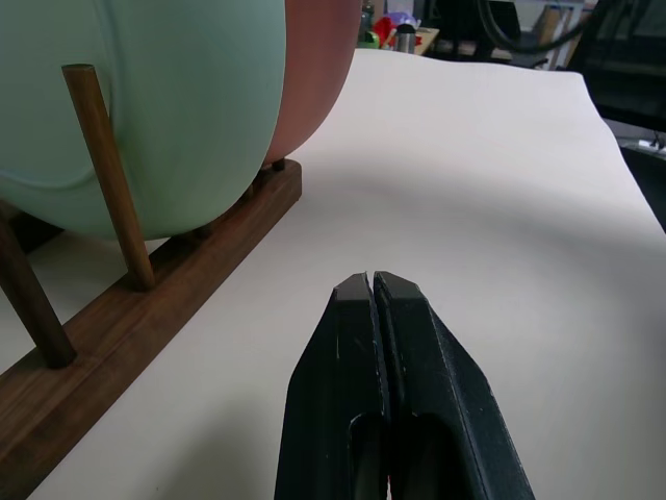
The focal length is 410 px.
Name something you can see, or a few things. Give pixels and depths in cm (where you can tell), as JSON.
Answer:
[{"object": "rack rail", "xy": [157, 302], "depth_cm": 14.7}, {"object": "pink plate", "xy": [312, 61]}, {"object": "green plate", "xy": [177, 103], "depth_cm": 11.8}]

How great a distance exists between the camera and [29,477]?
4.28 inches

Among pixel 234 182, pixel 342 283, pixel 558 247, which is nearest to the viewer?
pixel 342 283

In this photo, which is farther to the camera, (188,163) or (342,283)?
(188,163)

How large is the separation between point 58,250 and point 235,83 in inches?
5.35

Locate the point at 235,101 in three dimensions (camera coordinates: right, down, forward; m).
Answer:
(-0.029, -0.045, 0.125)

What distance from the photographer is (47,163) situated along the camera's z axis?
0.141 metres

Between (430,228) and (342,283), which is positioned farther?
(430,228)

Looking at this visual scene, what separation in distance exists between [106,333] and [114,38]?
0.292ft

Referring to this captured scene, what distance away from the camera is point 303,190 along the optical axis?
0.838 feet

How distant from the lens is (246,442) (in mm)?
125

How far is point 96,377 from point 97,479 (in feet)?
0.093

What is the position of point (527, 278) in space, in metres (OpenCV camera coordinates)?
(0.093, 0.013, 0.197)

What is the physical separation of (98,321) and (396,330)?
0.113 metres

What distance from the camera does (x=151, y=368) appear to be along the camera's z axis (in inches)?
5.72

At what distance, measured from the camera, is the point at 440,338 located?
2.78 inches

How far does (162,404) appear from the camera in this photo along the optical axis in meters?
0.134

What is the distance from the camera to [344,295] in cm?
8.2
